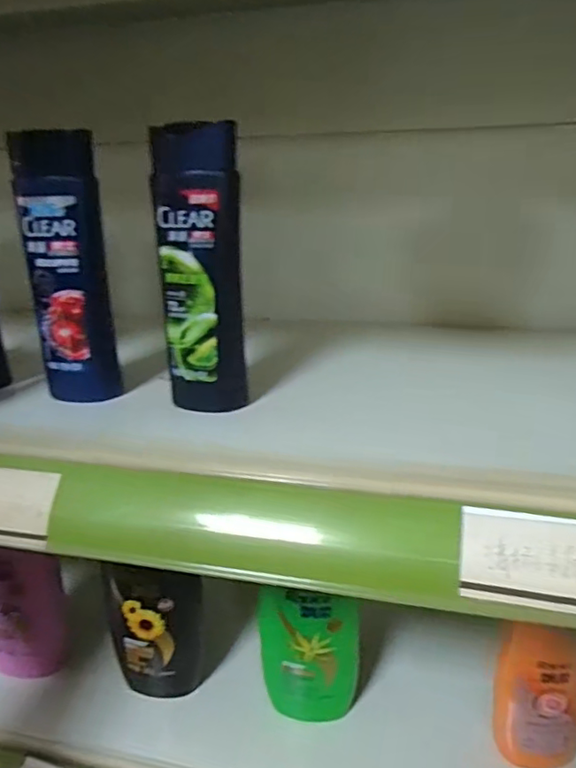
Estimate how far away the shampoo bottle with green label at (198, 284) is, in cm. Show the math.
Edge pixels: (192, 122), (203, 412)
Actual span: about 18.0 cm
Span in the image = sqrt((203 - 192)^2 + (412 - 122)^2) = 290 px
Focal length: about 580 px
Depth = focal length * actual span / span in the image = 580 * 18.0 / 290 = 36.0 cm
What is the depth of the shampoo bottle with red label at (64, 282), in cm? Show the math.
Edge pixels: (47, 129), (81, 402)
Actual span: about 18.3 cm
Span in the image = sqrt((81 - 47)^2 + (402 - 129)^2) = 275 px
Depth = focal length * actual span / span in the image = 580 * 18.3 / 275 = 38.6 cm
